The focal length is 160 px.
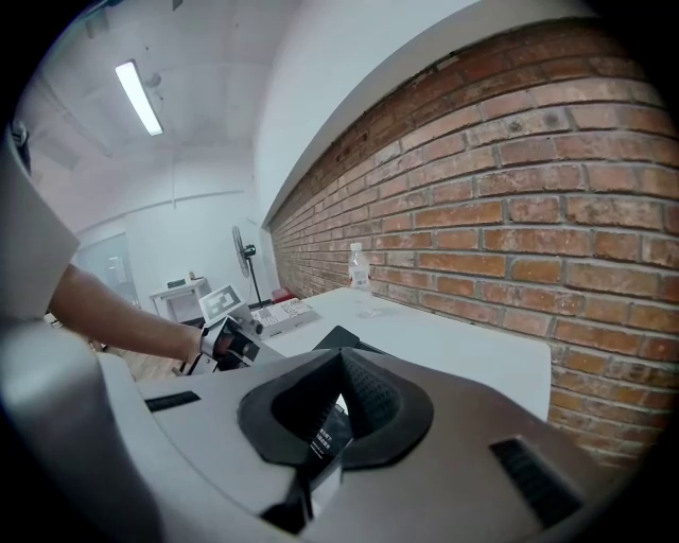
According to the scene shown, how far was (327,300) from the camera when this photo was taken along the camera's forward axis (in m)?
0.682

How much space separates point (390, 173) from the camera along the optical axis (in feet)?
1.506

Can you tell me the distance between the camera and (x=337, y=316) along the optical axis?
20.73 inches

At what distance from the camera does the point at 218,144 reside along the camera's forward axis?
6.761 ft

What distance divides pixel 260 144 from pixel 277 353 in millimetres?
2390

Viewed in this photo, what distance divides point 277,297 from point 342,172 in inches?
52.99

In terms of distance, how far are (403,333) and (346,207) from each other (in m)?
0.568

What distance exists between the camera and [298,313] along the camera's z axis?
1.643ft

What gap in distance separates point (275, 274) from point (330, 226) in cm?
236.2

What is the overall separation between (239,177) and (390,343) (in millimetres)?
3395

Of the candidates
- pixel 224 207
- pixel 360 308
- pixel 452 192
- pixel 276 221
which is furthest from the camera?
pixel 224 207

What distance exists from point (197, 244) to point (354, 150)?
9.827 ft

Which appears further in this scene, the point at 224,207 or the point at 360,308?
the point at 224,207

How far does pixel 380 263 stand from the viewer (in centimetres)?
59.0

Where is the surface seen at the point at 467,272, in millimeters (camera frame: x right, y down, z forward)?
(309, 2, 333)

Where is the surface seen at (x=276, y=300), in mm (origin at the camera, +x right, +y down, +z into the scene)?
(-659, 301, 1564)

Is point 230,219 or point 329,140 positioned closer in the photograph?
point 329,140

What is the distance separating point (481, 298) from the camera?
31.0 centimetres

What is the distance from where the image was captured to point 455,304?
37.0 cm

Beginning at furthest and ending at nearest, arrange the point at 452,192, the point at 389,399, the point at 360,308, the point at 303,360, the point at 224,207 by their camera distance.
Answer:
the point at 224,207 → the point at 360,308 → the point at 452,192 → the point at 303,360 → the point at 389,399

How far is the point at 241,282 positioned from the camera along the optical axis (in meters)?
2.633

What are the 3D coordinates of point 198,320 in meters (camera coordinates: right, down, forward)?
(-2.519, 0.880, 2.234)

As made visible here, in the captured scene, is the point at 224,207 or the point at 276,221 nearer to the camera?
the point at 276,221
